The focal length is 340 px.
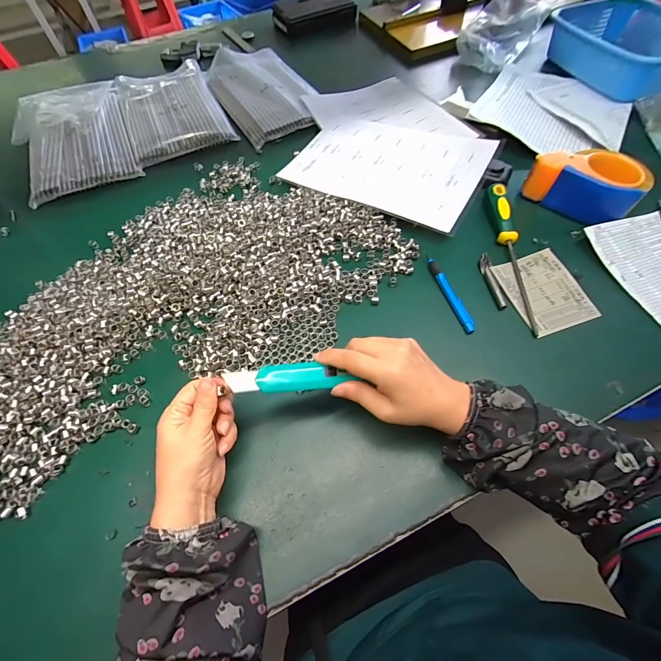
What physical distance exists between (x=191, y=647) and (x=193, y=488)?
0.332 ft

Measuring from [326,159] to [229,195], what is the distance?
0.17 meters

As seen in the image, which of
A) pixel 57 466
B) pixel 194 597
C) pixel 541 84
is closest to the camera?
pixel 194 597

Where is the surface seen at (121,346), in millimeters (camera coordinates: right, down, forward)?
(-257, 20, 411)

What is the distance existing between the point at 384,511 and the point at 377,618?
20.8 cm

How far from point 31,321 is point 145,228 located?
19.8cm

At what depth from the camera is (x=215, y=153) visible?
62.3 centimetres

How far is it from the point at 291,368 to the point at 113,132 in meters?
0.66

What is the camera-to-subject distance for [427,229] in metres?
0.49

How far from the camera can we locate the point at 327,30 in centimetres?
100.0

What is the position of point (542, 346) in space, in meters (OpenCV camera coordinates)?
(0.252, 0.019, 0.402)

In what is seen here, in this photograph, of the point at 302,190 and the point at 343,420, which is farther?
the point at 302,190

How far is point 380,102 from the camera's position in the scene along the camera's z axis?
2.225 ft

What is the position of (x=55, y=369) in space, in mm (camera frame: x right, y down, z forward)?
(-323, 46, 392)

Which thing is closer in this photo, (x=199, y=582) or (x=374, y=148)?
(x=199, y=582)

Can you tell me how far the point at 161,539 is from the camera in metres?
0.25

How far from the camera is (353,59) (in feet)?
3.43

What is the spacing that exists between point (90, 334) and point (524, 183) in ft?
2.13

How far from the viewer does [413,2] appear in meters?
0.91

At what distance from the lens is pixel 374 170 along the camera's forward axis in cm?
54.9

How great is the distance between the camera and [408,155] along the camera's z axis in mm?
561

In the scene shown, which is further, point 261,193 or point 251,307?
point 261,193

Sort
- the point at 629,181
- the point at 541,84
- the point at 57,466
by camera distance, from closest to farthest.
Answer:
the point at 57,466
the point at 629,181
the point at 541,84
